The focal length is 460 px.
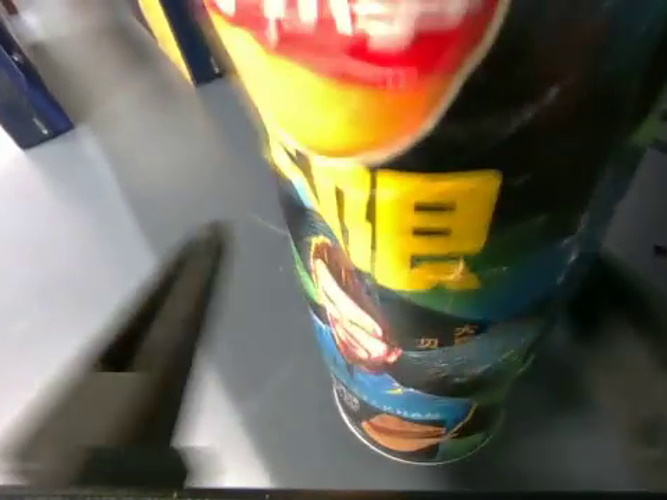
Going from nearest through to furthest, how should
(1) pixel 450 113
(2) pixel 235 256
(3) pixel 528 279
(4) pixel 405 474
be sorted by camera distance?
(1) pixel 450 113
(3) pixel 528 279
(4) pixel 405 474
(2) pixel 235 256

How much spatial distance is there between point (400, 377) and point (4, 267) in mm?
244

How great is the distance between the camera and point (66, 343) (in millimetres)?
211

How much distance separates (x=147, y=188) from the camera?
27.4cm

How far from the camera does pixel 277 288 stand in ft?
0.71

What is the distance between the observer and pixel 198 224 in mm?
249

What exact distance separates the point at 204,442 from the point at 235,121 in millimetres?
207

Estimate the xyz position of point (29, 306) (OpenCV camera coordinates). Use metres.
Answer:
(-0.149, 0.028, 0.228)

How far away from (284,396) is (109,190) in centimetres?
17.5

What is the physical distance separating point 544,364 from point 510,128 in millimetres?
159

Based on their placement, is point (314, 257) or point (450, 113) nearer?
point (450, 113)

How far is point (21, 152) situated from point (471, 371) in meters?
0.34

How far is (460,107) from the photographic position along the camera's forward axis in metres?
0.04

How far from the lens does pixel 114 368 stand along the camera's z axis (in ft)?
0.26

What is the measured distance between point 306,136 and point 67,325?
211mm

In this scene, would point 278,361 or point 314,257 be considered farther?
point 278,361

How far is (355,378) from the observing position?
0.357 ft

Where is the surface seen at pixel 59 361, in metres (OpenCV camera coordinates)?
(-0.121, 0.050, 0.205)

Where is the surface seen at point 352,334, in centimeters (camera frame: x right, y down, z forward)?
(0.4, 1.6, 8.8)

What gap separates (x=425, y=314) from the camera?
2.74 inches

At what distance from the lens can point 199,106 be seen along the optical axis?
0.32m

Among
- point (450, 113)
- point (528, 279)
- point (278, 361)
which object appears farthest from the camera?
point (278, 361)

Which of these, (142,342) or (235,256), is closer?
(142,342)
